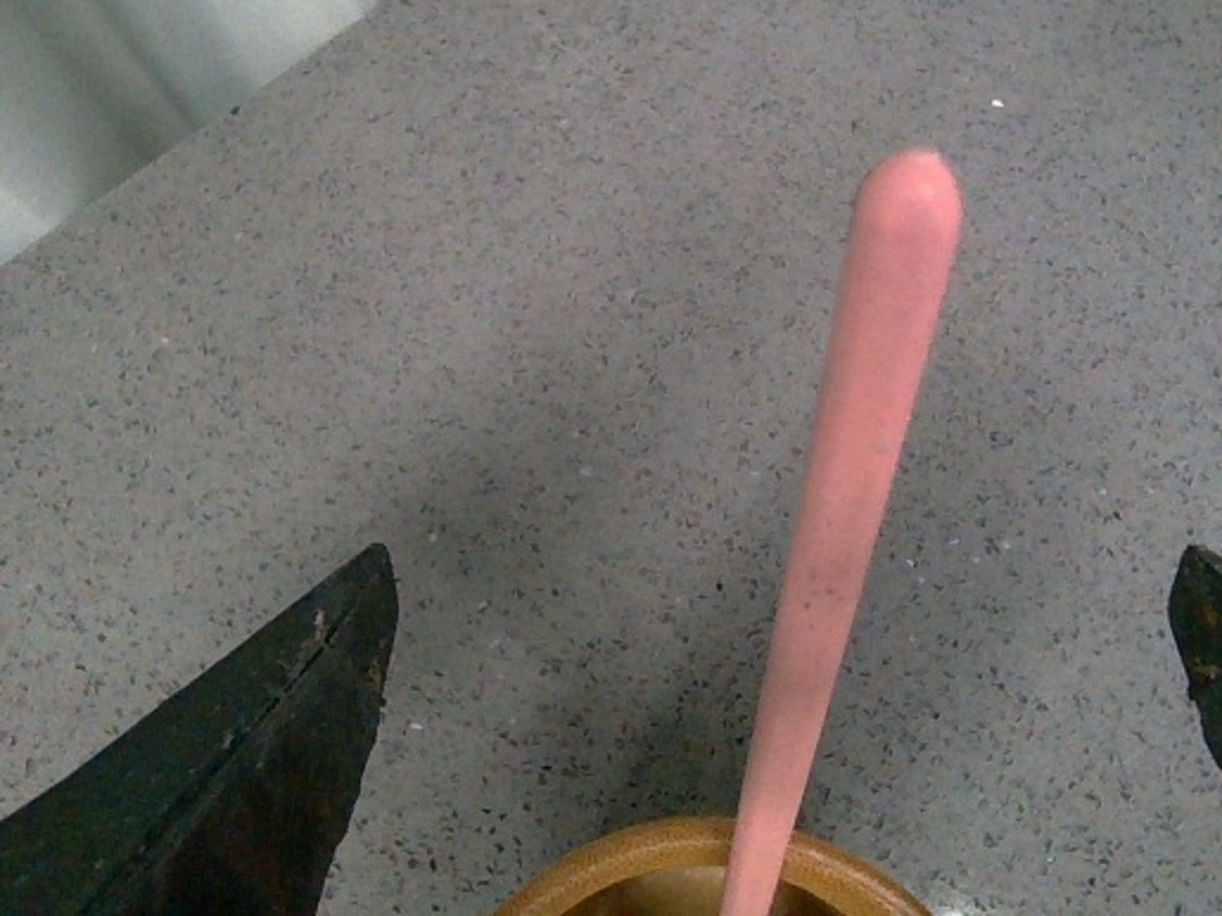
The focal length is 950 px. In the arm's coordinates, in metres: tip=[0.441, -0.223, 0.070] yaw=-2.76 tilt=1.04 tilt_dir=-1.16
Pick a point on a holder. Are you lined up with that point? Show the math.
Holder: pixel (615, 872)
Where the gripper would land if lowered vertically: (757, 569)
Offset right in the image ≈ -0.020 m
Offset up in the image ≈ -0.028 m
Image right, in the arm's axes = (cos(yaw), sin(yaw)) = (cos(-2.76), sin(-2.76)) = (-0.928, -0.372)
Image up, in the arm's axes = (-sin(yaw), cos(yaw)) = (0.372, -0.928)
Move = offset right × image right + offset up × image up = -0.020 × (-0.928, -0.372) + (-0.028) × (0.372, -0.928) = (0.008, 0.033) m
New position = tip + move = (0.441, -0.223) + (0.008, 0.033) = (0.449, -0.190) m
Distance to move = √(0.008² + 0.033²) = 0.034 m
Lined up (within 0.02 m)? 0.034 ≥ 0.02, so no
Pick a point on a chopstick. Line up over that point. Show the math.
Chopstick: pixel (855, 466)
Where the gripper would land if lowered vertically: (757, 569)
Offset right in the image ≈ 0.007 m
Offset up in the image ≈ 0.002 m
Image right, in the arm's axes = (cos(yaw), sin(yaw)) = (cos(-2.76), sin(-2.76)) = (-0.928, -0.372)
Image up, in the arm's axes = (-sin(yaw), cos(yaw)) = (0.372, -0.928)
Move = offset right × image right + offset up × image up = 0.007 × (-0.928, -0.372) + 0.002 × (0.372, -0.928) = (-0.006, -0.004) m
New position = tip + move = (0.441, -0.223) + (-0.006, -0.004) = (0.435, -0.227) m
Distance to move = √((-0.006)² + (-0.004)²) = 0.007 m
Lined up already (within 0.02 m)? 0.007 < 0.02, so yes
